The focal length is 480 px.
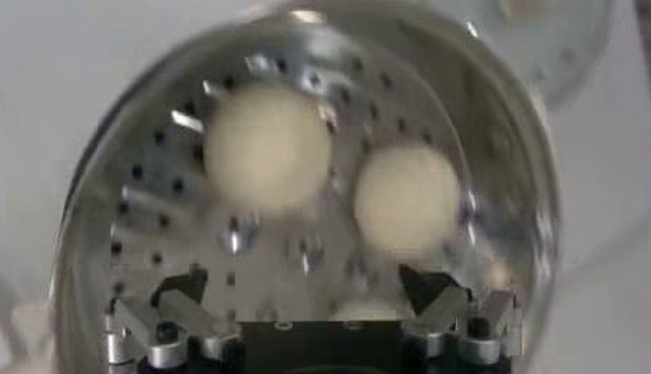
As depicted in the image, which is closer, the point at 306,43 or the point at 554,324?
the point at 306,43

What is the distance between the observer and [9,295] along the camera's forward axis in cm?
37.2

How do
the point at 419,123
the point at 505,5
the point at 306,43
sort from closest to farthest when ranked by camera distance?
the point at 306,43 → the point at 419,123 → the point at 505,5

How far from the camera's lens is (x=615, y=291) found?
638 mm

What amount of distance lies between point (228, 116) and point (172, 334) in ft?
0.454

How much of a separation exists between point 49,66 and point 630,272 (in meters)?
0.722

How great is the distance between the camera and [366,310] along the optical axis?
0.318 meters

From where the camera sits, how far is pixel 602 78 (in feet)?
1.987

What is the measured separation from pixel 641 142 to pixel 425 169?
50.0 cm

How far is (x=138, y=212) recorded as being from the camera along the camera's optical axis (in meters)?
0.263

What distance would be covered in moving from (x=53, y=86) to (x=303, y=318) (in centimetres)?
26.6

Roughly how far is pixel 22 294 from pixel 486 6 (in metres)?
0.526

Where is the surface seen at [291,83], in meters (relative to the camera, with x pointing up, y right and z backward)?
(0.064, -0.021, -0.291)

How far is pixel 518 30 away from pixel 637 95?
0.727 feet

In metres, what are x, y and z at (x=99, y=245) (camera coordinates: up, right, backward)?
(-0.032, -0.125, -0.254)

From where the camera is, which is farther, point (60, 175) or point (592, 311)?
point (592, 311)

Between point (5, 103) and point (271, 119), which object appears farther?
point (5, 103)

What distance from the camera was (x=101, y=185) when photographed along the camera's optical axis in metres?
0.247

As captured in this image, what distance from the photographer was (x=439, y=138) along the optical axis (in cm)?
34.7

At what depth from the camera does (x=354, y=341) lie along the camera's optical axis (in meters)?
0.157

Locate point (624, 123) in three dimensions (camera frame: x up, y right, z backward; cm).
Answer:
(8.1, 37.9, -63.3)

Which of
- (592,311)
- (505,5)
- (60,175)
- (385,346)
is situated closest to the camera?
(385,346)

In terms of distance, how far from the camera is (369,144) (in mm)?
323
